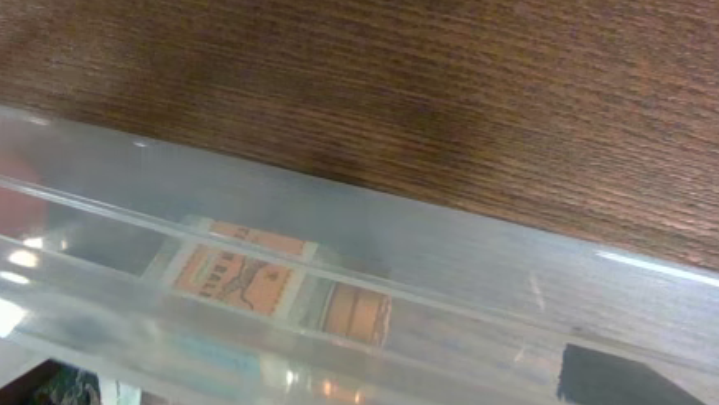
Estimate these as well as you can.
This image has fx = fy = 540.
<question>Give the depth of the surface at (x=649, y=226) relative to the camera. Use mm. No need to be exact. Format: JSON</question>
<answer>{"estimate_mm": 131}</answer>
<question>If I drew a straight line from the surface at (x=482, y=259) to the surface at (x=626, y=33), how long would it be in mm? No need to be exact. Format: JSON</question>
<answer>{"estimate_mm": 61}</answer>
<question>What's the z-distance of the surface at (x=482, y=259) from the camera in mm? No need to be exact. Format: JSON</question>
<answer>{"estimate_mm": 137}</answer>
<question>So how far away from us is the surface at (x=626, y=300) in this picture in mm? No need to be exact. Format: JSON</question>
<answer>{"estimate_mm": 133}</answer>
